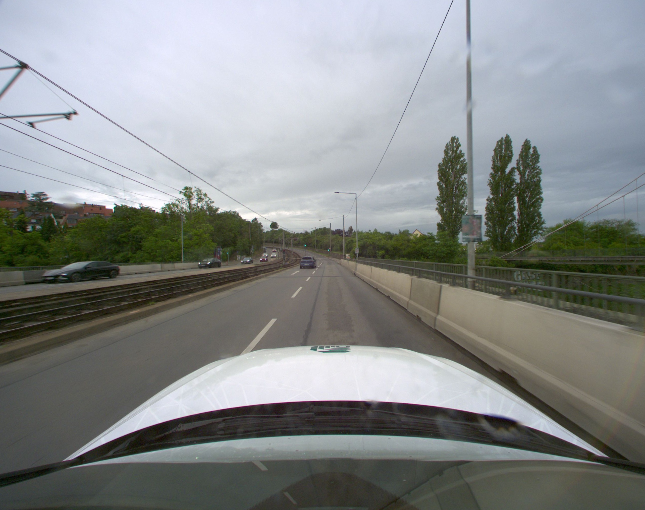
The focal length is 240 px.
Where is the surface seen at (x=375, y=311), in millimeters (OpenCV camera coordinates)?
(1278, 1512, 6371)

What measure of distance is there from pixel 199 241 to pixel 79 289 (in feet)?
125

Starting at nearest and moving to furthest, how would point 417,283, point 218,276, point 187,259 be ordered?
1. point 417,283
2. point 218,276
3. point 187,259

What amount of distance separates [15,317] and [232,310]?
17.5 ft

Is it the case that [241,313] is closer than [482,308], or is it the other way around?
[482,308]

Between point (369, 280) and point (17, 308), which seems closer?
point (17, 308)

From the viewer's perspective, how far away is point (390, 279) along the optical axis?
8.82 meters

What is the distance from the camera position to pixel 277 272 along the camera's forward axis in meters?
21.7

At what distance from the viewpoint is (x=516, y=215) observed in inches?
1962

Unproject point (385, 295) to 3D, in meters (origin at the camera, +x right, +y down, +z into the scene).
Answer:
(2.13, 1.52, 8.78)

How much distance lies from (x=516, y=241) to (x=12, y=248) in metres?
101

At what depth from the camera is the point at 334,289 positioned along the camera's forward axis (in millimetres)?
10544

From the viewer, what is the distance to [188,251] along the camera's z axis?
42486mm

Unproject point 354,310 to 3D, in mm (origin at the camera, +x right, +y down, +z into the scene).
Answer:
(751, 1512, 6529)

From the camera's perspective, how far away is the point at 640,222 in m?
55.2

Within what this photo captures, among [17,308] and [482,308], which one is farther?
[17,308]

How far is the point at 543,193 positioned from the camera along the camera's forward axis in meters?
49.1

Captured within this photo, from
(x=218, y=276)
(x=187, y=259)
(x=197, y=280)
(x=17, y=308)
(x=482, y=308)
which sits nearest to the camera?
(x=482, y=308)

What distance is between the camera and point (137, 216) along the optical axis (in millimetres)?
52639

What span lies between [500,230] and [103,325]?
208ft

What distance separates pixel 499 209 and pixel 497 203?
3.55 meters

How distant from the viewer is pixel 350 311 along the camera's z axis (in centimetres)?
643

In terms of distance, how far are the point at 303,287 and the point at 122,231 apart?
53.1 metres
